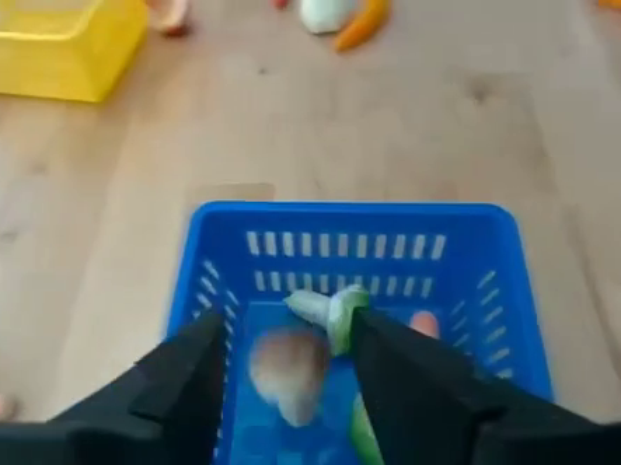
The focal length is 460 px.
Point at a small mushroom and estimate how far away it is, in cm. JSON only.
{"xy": [290, 352], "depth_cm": 14.6}
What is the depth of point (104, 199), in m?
0.259
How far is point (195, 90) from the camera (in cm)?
29.6
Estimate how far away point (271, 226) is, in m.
0.172
